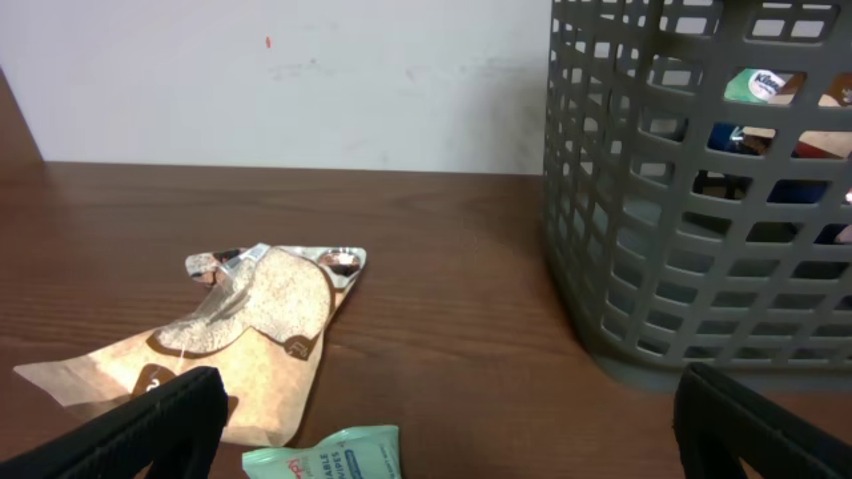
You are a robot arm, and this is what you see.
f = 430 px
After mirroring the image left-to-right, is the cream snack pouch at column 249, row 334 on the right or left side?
right

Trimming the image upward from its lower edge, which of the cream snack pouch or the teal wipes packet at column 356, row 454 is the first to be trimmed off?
the teal wipes packet

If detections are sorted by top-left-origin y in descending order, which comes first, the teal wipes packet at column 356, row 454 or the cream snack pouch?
the teal wipes packet

